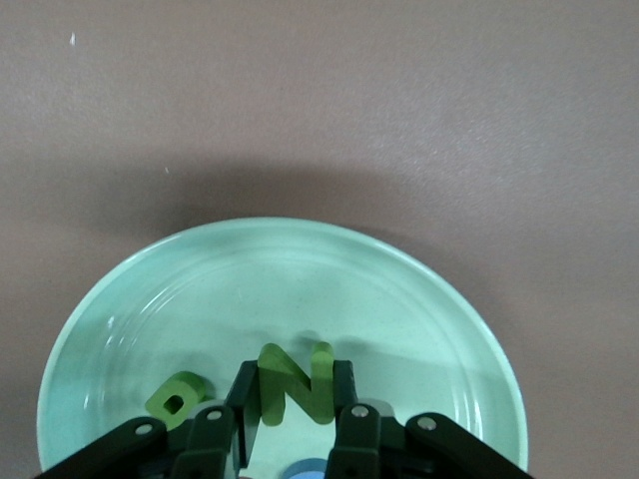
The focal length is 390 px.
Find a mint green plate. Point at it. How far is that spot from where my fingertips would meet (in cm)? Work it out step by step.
Where the fingertips would meet: pixel (296, 381), depth ≈ 16.4 cm
Mint green plate: pixel (194, 303), depth ≈ 16.7 cm
Forward = object depth - fingertip depth = 16.7 - 16.4 = 0.3 cm
Right of the fingertips ≈ -4.4 cm
Down from the fingertips ≈ -3.3 cm
Distance = √(forward² + right² + down²) = √(0.3² + (-4.4)² + (-3.3)²) = 5.5 cm
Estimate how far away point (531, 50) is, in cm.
14.7
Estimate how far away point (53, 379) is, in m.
0.15
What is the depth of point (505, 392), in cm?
14.6
